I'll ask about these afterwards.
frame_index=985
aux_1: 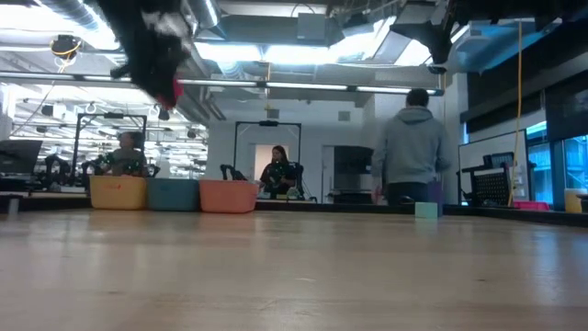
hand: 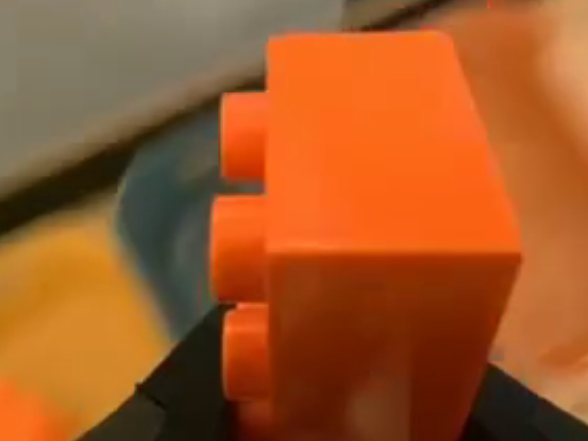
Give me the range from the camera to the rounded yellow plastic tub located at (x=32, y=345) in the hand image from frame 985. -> 30.0cm.
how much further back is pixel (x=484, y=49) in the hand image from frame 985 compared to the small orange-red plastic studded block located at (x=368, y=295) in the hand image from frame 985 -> 27.7cm.
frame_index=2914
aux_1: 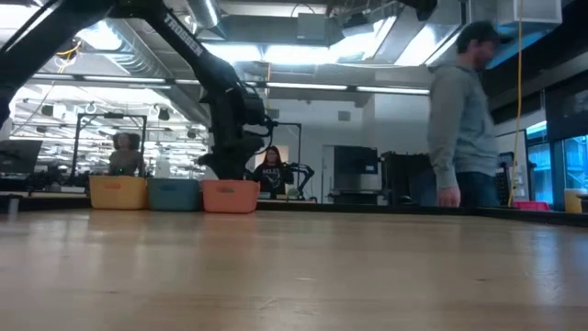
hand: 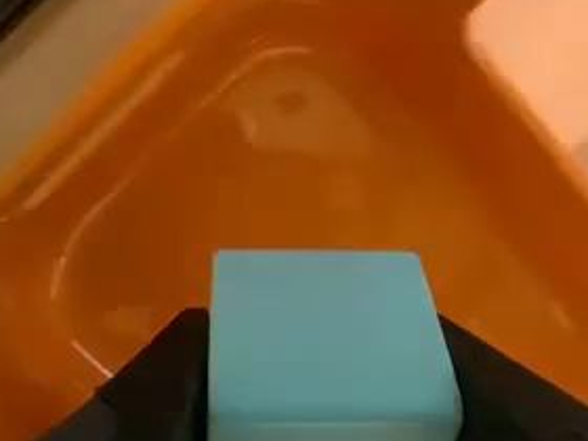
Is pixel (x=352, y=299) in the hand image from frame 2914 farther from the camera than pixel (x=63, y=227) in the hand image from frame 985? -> No.
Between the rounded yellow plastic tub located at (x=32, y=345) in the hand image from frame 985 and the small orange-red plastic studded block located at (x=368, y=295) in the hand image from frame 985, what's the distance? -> 27.5cm.
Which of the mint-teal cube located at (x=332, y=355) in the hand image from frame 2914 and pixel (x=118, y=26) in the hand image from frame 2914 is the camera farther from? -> Pixel (x=118, y=26) in the hand image from frame 2914.
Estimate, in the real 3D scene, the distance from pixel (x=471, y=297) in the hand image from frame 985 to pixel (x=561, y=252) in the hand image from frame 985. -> 29.8cm.
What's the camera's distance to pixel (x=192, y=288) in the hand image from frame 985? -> 28.2cm.
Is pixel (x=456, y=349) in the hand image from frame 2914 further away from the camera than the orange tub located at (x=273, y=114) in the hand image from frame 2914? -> No.
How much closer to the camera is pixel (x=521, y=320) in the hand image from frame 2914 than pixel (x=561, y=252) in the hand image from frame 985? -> 17.1cm.
